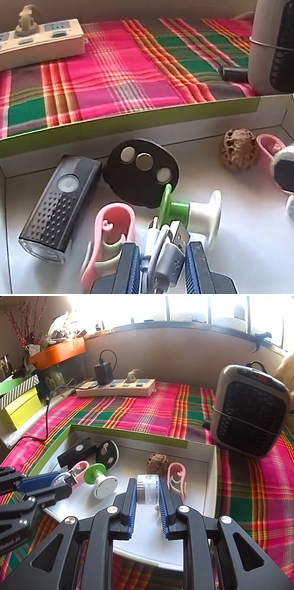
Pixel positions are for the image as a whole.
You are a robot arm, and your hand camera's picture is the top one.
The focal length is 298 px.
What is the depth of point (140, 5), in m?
0.46
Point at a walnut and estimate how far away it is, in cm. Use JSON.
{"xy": [237, 149], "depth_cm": 19.6}
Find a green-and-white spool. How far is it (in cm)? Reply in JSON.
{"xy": [191, 211], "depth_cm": 15.4}
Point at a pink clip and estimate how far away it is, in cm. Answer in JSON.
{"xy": [108, 238], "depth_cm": 15.4}
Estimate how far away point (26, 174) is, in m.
0.19
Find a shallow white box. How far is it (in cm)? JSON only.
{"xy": [2, 214], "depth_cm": 16.4}
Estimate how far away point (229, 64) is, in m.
0.34
